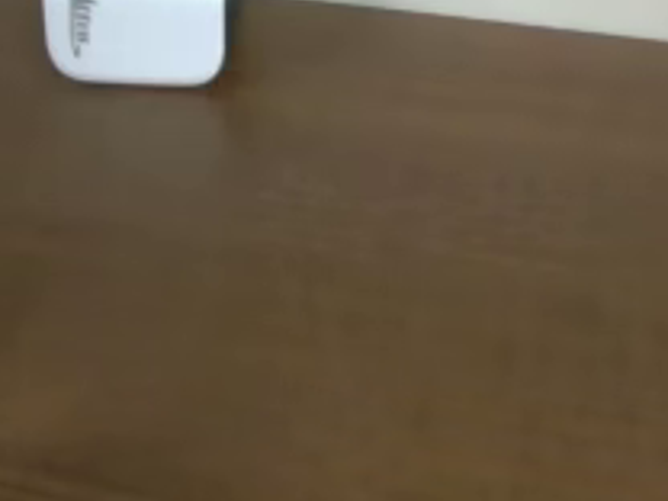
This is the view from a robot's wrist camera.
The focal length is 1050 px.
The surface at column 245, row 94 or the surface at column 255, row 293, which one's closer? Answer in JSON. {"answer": "surface at column 255, row 293"}
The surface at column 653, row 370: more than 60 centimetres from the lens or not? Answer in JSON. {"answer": false}
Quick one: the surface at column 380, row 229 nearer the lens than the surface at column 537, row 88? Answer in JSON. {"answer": true}
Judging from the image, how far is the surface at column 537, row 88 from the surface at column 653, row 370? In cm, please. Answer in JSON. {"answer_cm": 22.7}
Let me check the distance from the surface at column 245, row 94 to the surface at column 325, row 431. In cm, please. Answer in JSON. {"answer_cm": 24.4}
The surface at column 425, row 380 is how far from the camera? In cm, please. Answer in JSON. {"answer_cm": 37.0}
